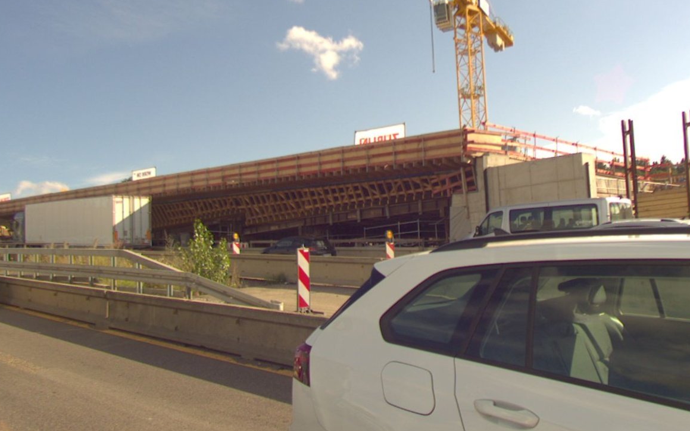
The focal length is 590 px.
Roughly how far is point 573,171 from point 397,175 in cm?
990

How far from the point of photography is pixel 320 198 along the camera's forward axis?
3659cm

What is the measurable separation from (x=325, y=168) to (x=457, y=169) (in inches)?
313

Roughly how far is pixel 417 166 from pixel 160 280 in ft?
58.4

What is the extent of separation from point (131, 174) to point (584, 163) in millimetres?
35672

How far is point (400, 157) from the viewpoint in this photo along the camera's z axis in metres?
29.8

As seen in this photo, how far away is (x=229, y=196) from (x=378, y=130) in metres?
14.8

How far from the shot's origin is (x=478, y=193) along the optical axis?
2756 centimetres

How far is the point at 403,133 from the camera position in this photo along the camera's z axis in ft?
97.6

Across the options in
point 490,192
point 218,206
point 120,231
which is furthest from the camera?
point 218,206

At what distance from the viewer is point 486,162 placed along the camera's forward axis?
27539mm

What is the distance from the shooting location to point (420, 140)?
28.9m

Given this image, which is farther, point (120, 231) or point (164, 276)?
point (120, 231)

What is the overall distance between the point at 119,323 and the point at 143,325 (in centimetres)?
67

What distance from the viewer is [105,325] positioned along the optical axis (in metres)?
9.81

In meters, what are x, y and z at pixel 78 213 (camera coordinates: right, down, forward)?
(-17.72, -0.14, 40.87)

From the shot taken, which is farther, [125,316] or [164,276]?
[164,276]

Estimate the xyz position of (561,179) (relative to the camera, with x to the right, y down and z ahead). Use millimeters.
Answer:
(9324, -1514, 25069)

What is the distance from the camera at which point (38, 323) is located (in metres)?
11.1

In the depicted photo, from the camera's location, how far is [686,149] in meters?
21.1

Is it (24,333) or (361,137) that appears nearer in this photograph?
(24,333)

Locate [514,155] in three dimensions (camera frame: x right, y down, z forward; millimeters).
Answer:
(8444, -2938, 29148)

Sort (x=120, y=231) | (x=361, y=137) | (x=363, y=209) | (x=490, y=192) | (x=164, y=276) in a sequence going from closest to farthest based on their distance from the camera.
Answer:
(x=164, y=276) → (x=490, y=192) → (x=361, y=137) → (x=363, y=209) → (x=120, y=231)
